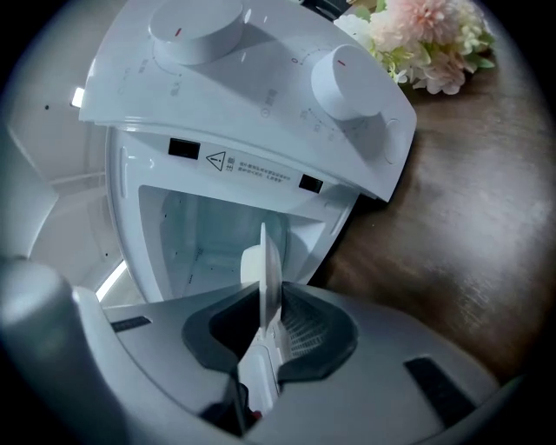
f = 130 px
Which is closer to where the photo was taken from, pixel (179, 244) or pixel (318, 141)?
Pixel (318, 141).
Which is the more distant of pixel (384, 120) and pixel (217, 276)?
Pixel (217, 276).
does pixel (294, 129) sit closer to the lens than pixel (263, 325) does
Yes.
